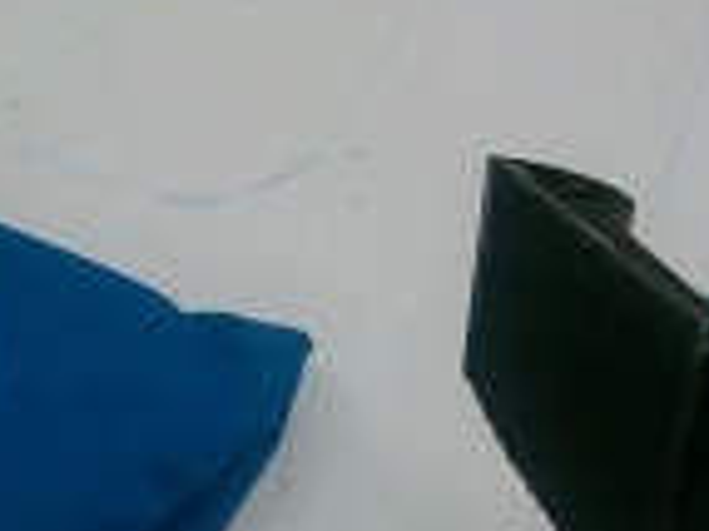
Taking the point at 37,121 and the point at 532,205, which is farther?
the point at 37,121

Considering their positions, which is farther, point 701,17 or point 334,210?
point 701,17

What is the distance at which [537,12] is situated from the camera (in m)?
0.299

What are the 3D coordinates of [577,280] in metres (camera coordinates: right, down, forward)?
(0.018, 0.001, 0.097)

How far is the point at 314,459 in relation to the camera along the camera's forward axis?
20.2 cm

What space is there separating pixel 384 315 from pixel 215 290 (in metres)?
0.035

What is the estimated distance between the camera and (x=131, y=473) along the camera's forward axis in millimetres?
186

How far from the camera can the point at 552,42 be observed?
290 millimetres

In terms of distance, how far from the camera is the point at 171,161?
0.251 m

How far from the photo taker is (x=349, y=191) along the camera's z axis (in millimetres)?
248

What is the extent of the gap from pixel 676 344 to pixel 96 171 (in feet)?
0.605

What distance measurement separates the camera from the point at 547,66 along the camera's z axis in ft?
0.928

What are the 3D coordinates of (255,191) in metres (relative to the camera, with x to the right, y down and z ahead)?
(-0.023, -0.017, 0.246)

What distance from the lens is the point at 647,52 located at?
0.290 metres

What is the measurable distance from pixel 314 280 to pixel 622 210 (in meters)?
0.131

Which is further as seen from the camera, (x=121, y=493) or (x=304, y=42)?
(x=304, y=42)

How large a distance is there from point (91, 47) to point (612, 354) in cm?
21.6

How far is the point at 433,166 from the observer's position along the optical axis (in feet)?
0.841

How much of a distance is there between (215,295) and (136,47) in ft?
0.291

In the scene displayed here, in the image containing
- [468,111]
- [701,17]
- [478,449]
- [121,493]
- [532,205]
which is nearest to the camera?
[532,205]

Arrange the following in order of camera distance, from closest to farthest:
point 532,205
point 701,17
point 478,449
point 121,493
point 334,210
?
1. point 532,205
2. point 121,493
3. point 478,449
4. point 334,210
5. point 701,17

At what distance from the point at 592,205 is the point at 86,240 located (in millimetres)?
152

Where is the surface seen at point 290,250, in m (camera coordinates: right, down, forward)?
(-0.015, -0.003, 0.235)
